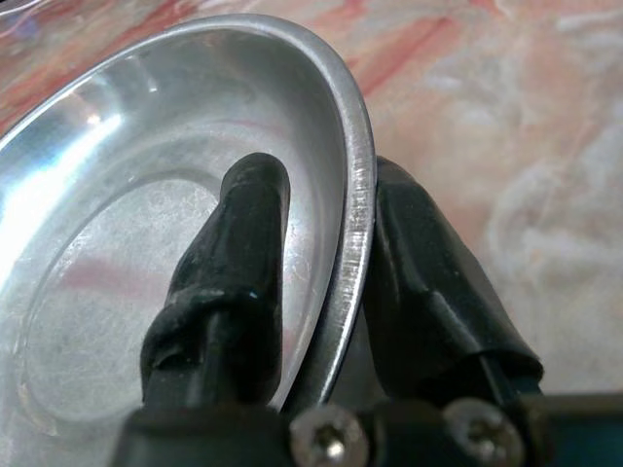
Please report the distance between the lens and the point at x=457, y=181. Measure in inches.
5.0
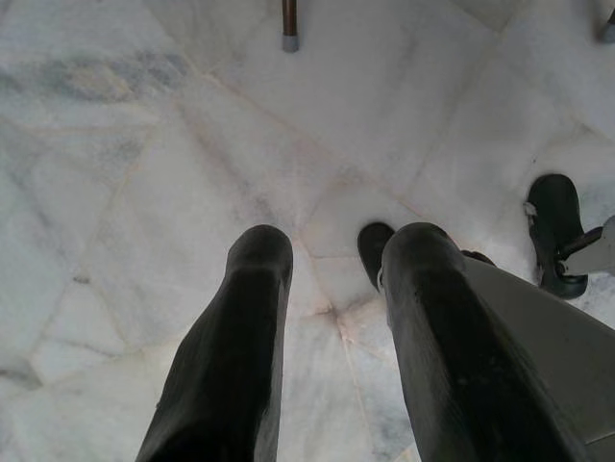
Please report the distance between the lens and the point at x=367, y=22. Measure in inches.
21.9
